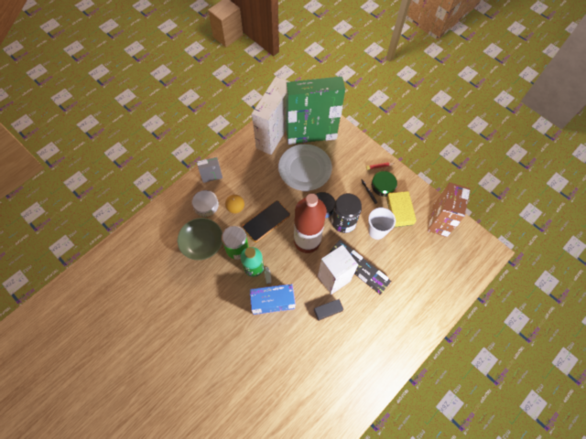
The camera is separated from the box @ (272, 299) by 4.3 feet.
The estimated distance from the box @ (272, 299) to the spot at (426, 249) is 1.7 feet.
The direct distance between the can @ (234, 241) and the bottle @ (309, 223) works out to 0.8 feet.
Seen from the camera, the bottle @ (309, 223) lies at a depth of 4.0 feet.
